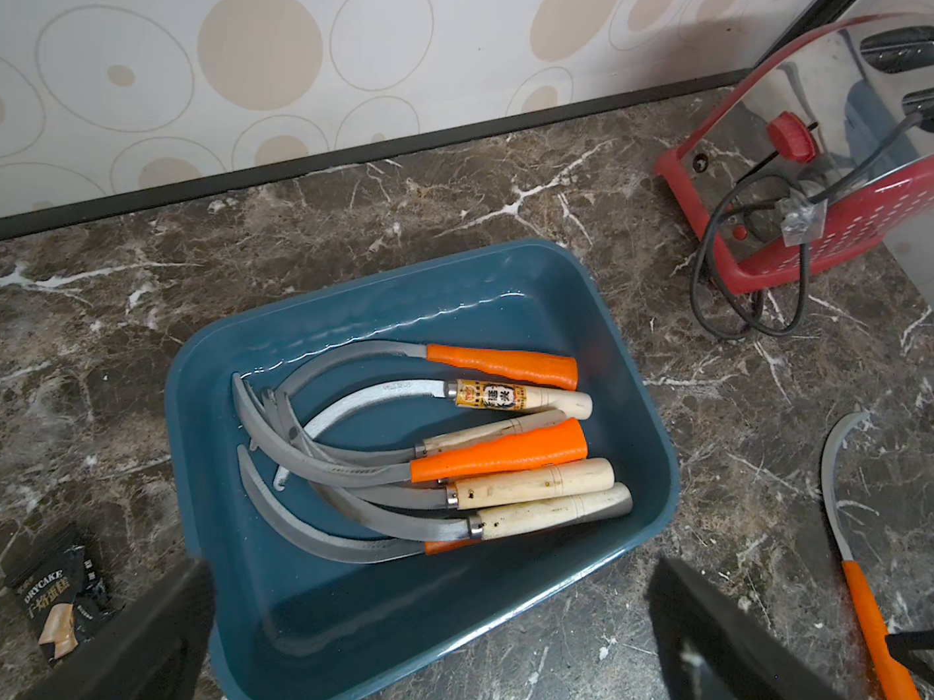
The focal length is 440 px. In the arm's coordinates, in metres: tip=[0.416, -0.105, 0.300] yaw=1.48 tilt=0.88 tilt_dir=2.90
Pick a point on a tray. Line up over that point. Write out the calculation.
Tray: pixel (326, 629)
Spot straight below the gripper: (370, 545)
Offset right in the picture: about -0.029 m
Offset up in the picture: about -0.053 m
Picture right, in the arm's axes = (cos(yaw), sin(yaw)) = (cos(1.48), sin(1.48)) = (0.091, 0.996)
Picture up, in the arm's axes = (-sin(yaw), cos(yaw)) = (-0.996, 0.091)
Move = offset right * picture right + offset up * picture up = -0.029 * (0.091, 0.996) + (-0.053) * (-0.996, 0.091) = (0.050, -0.034) m
Goal = tip + move = (0.416, -0.105) + (0.050, -0.034) = (0.466, -0.139) m
Distance to move = sqrt(0.050^2 + (-0.034)^2) = 0.060 m
Lined up to begin with (within 0.02 m)? 0.060 >= 0.02, so no
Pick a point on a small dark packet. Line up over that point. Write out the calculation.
Small dark packet: pixel (57, 585)
Spot straight below the gripper: (370, 545)
Offset right in the picture: about -0.206 m
Offset up in the picture: about -0.021 m
Picture right, in the arm's axes = (cos(yaw), sin(yaw)) = (cos(1.48), sin(1.48)) = (0.091, 0.996)
Picture up, in the arm's axes = (-sin(yaw), cos(yaw)) = (-0.996, 0.091)
Move = offset right * picture right + offset up * picture up = -0.206 * (0.091, 0.996) + (-0.021) * (-0.996, 0.091) = (0.002, -0.207) m
Goal = tip + move = (0.416, -0.105) + (0.002, -0.207) = (0.418, -0.312) m
Distance to move = sqrt(0.002^2 + (-0.207)^2) = 0.207 m
Lined up to begin with (within 0.02 m)? 0.207 >= 0.02, so no
